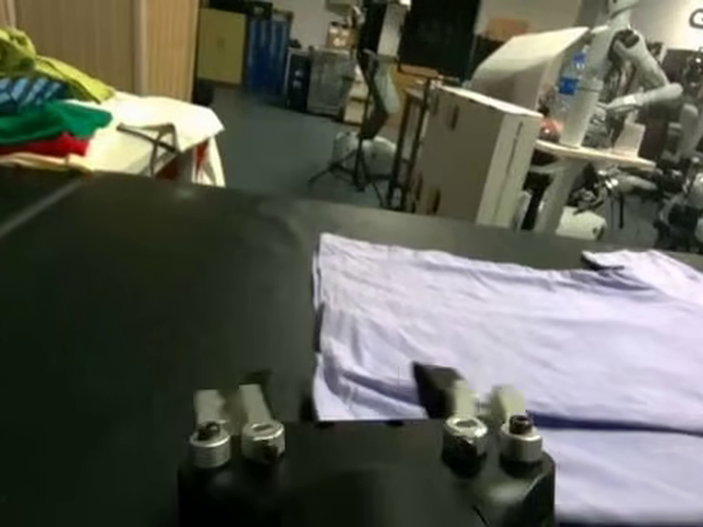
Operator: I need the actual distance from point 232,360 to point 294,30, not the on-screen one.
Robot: Around 6239mm.
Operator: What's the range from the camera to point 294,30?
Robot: Around 5782mm.
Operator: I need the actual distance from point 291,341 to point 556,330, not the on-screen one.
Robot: Around 235mm.
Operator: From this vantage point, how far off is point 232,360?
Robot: Around 310mm.
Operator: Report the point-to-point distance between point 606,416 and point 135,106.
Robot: Around 992mm.
